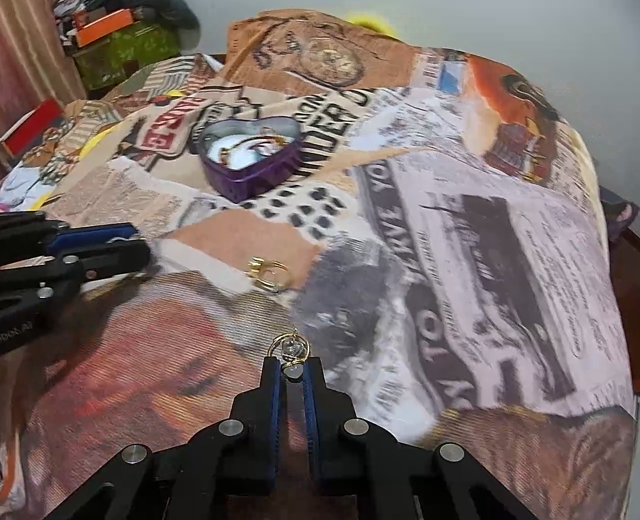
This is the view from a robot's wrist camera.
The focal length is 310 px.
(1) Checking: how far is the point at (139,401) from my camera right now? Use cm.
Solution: 10.0
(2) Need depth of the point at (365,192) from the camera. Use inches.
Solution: 8.2
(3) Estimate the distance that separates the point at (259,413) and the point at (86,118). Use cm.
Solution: 103.3
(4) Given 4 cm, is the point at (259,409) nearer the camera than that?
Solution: no
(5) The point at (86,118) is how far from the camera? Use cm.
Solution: 67.3
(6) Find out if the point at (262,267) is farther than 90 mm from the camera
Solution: yes
